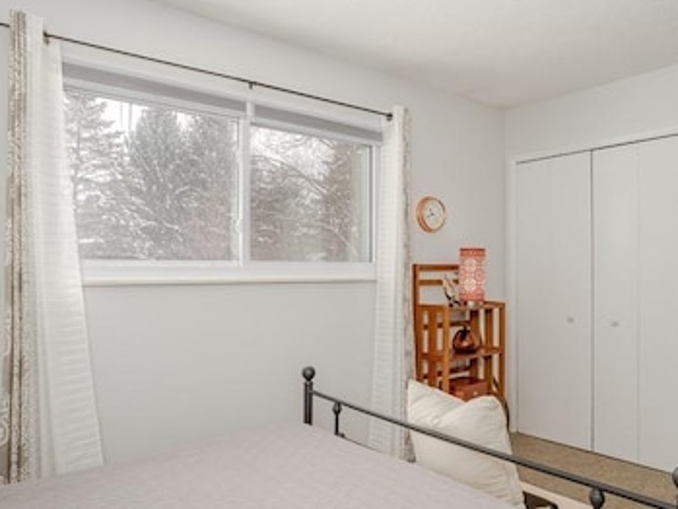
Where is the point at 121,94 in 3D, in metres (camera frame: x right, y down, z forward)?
(-0.98, -0.73, 2.66)

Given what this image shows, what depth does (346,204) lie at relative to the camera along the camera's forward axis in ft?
11.6

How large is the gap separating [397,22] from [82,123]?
1593 mm

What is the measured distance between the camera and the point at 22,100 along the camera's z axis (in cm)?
229

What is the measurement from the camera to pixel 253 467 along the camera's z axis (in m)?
1.88

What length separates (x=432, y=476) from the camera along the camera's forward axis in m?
1.70

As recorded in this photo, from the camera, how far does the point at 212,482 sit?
177 centimetres

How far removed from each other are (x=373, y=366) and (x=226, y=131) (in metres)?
1.63

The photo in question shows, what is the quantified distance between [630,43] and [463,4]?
43.4 inches

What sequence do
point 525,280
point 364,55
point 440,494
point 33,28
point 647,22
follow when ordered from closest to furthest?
point 440,494
point 33,28
point 647,22
point 364,55
point 525,280

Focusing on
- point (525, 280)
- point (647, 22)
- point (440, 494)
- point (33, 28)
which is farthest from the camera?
point (525, 280)

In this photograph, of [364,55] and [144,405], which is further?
[364,55]

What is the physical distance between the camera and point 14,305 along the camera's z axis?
2.22m

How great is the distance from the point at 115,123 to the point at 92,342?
1022 millimetres

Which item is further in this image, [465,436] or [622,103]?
[622,103]

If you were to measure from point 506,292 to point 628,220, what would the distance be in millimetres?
1105

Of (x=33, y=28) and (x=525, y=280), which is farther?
(x=525, y=280)

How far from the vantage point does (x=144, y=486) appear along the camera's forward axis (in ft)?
5.74

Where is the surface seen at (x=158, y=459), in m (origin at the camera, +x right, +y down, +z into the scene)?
(-0.63, 0.73, 2.00)

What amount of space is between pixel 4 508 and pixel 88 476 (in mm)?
266

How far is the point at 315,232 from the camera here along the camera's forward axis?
11.1 ft

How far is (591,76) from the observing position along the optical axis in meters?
3.58

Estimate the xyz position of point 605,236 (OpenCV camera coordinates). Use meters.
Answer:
(1.84, -0.13, 3.68)
